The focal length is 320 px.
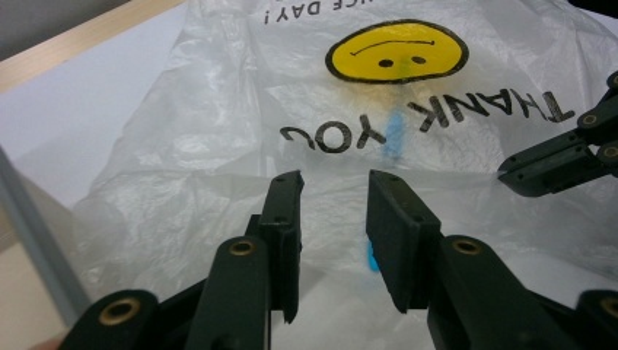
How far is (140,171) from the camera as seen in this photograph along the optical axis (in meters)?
0.238

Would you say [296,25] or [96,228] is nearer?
[96,228]

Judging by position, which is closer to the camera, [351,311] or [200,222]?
[351,311]

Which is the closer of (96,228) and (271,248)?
(271,248)

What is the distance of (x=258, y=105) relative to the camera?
0.860ft

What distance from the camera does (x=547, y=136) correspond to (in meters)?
0.229

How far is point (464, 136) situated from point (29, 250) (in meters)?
0.257

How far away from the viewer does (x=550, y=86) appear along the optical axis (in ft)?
0.818

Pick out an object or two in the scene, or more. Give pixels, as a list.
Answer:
- film (394,134)

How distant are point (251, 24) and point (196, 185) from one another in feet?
0.576

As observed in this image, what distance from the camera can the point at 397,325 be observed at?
0.561 feet

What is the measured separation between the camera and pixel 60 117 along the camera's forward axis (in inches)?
10.85

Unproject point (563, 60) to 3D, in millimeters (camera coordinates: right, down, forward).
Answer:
(210, -94, 257)

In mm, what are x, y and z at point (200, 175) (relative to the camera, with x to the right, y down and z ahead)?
(-79, 1, 233)

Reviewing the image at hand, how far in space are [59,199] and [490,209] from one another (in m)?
0.302

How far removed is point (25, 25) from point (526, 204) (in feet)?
7.571

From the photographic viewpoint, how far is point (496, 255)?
67 mm

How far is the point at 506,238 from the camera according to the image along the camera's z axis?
198 millimetres
